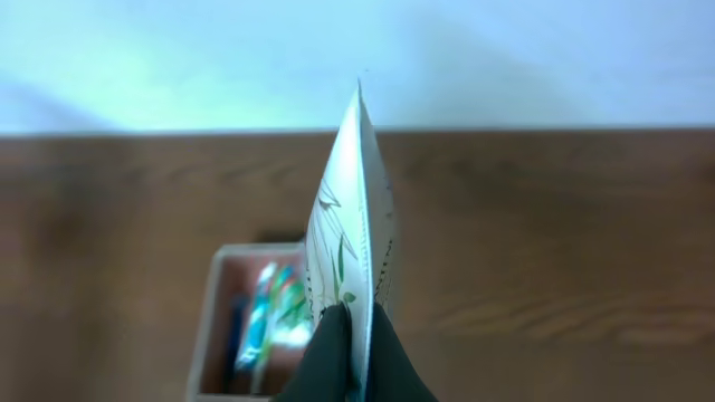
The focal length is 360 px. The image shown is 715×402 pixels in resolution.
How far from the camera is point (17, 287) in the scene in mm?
622

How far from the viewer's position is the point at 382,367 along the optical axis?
0.06m

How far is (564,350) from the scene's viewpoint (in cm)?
48.5

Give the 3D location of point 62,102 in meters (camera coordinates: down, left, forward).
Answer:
(-0.180, 0.542, 0.666)

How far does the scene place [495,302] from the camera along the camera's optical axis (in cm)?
52.3

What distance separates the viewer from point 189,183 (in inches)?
26.66

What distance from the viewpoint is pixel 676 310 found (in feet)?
1.61

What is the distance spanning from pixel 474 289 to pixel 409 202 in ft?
0.56

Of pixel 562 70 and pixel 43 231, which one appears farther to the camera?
pixel 43 231

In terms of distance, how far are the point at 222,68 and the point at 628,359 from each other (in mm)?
706

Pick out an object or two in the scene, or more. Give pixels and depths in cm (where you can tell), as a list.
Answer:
- tube (356, 223)
- container (223, 334): 51.9 cm
- white wall (334, 56): 52.8 cm

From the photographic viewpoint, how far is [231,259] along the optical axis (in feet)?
1.74

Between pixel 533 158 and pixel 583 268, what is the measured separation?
0.20 m

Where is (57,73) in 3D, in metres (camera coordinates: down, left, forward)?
(-0.210, 0.493, 0.597)

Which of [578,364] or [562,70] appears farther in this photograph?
[562,70]

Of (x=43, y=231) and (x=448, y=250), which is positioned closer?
(x=448, y=250)

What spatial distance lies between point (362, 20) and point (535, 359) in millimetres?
506

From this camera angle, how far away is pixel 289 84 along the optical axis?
586 mm
